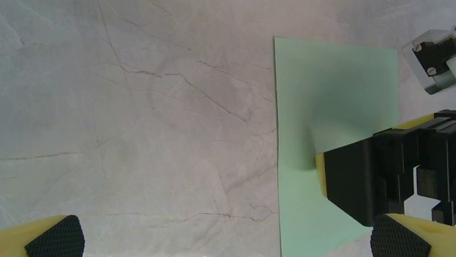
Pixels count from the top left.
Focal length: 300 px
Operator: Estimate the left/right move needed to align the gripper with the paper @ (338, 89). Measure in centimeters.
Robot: 10.5 right
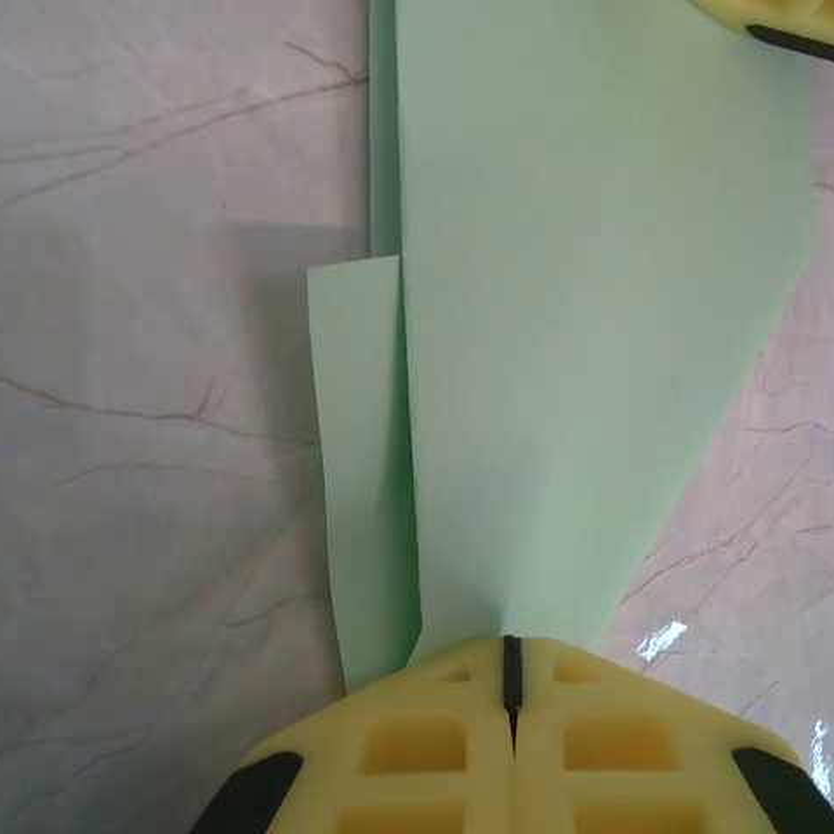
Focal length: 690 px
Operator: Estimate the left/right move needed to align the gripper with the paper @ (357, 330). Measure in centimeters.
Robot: 1.8 left
